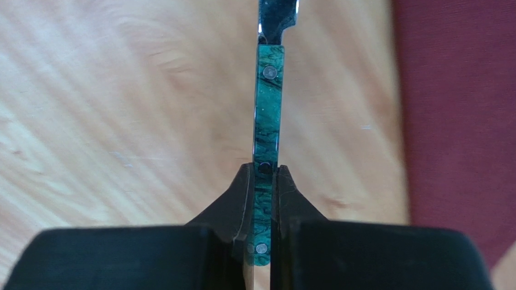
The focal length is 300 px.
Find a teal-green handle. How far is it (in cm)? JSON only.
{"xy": [271, 52], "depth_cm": 12.7}
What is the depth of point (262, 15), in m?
0.124
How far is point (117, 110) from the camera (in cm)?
16.2
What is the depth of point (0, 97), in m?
0.148
